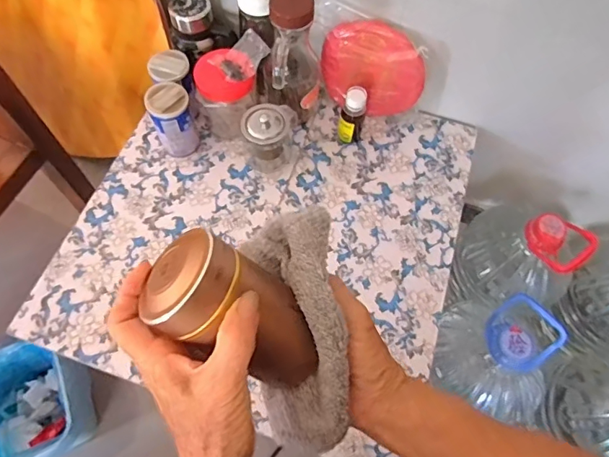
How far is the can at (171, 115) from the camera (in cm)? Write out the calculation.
Edge pixels: (162, 82), (180, 157)
Real size ≈ 12.7 cm
Size in pixels = sqrt((180 - 162)^2 + (157 - 82)^2) = 77 px
Focal length ≈ 480 px
Distance = focal length * real size / size in pixels = 480 * 12.7 / 77 = 79.2 cm
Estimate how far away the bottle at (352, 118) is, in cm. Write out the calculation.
Edge pixels: (358, 86), (346, 144)
Real size ≈ 10.0 cm
Size in pixels = sqrt((358 - 346)^2 + (144 - 86)^2) = 59 px
Distance = focal length * real size / size in pixels = 480 * 10.0 / 59 = 81.4 cm
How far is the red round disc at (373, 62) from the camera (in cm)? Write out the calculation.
Edge pixels: (321, 67), (425, 67)
Real size ≈ 17.7 cm
Size in pixels = 425 - 321 = 104 px
Distance = focal length * real size / size in pixels = 480 * 17.7 / 104 = 81.7 cm
